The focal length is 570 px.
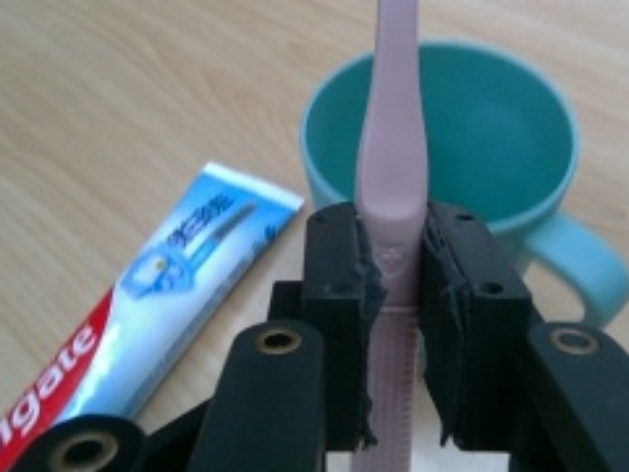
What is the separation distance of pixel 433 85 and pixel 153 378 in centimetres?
16.0

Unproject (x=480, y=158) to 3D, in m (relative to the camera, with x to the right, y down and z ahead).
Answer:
(0.067, -0.031, 0.225)

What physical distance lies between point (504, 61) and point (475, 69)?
11 mm

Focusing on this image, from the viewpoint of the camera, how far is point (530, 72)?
7.33 inches

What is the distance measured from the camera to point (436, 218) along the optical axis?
95 millimetres

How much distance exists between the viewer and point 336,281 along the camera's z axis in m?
0.076

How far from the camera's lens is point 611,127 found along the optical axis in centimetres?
29.8

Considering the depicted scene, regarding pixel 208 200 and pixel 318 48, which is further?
pixel 318 48

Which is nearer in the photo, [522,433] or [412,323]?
[522,433]

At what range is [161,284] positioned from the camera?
24.7 centimetres

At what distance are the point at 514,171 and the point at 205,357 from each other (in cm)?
15.1

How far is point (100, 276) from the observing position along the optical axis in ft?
0.932

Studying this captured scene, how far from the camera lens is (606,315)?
0.156 metres

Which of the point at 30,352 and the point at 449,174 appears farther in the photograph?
the point at 30,352

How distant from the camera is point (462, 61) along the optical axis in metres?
0.200

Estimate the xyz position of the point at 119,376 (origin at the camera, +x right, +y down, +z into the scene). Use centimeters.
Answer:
(-7.5, 5.4, 22.4)

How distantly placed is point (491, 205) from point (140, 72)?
0.254m
